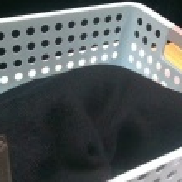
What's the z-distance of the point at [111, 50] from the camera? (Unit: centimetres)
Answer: ~42.8 cm
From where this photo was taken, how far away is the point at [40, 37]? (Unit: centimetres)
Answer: ~37.1 cm
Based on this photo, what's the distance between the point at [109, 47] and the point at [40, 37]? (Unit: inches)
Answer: ~3.5 in
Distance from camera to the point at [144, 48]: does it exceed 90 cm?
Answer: No
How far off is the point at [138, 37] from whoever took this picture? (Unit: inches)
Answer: ~16.3 in
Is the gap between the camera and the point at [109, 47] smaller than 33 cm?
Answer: No
